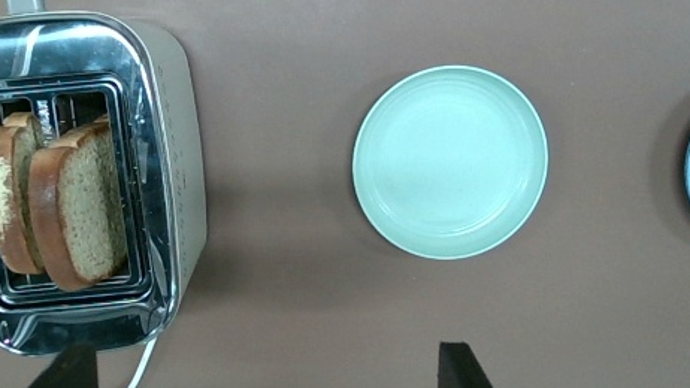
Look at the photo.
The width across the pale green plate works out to 19.8 cm.
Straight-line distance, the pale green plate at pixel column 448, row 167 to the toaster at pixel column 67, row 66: 37.8 cm.
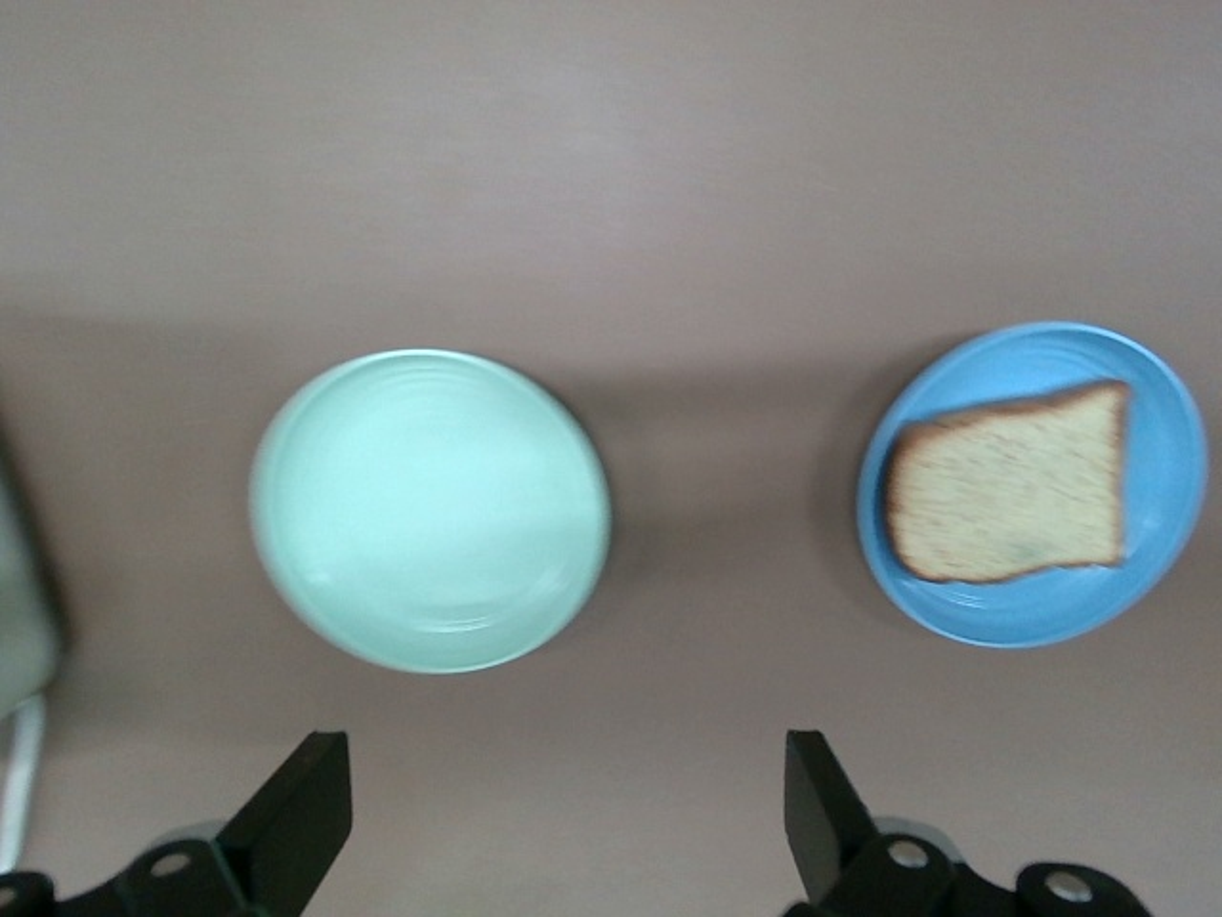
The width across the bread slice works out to 13.8 cm.
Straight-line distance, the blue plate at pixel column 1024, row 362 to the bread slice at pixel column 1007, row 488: 7.2 cm.
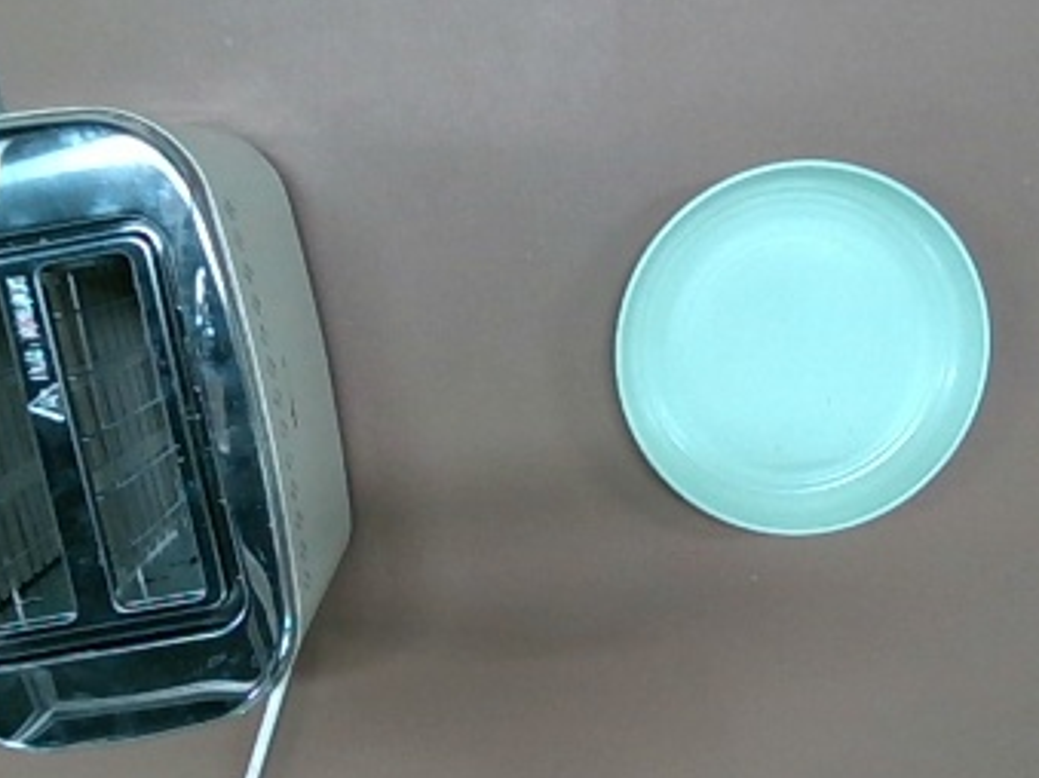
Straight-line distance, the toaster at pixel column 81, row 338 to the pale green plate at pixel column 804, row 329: 36.2 cm.
